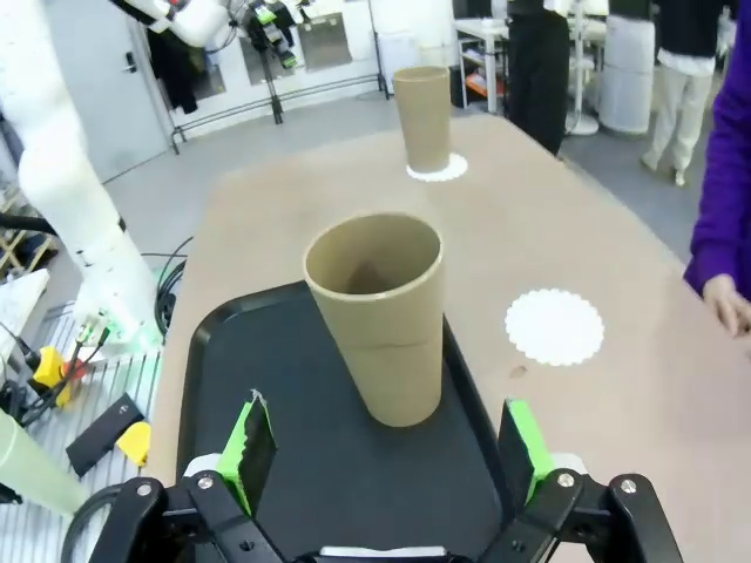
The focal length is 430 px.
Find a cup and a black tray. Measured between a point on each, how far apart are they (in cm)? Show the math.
Cup: at (373, 269), depth ≈ 29.7 cm
Black tray: at (358, 481), depth ≈ 30.0 cm
Gap across the image ≈ 15.9 cm
Depth gap = 30.0 - 29.7 = 0.3 cm
Total distance = √(gap across the image² + depth gap²) = √(15.9² + 0.3²) = 15.9 cm
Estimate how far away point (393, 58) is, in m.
3.390
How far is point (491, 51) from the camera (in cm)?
237.4
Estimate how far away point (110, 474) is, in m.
0.481
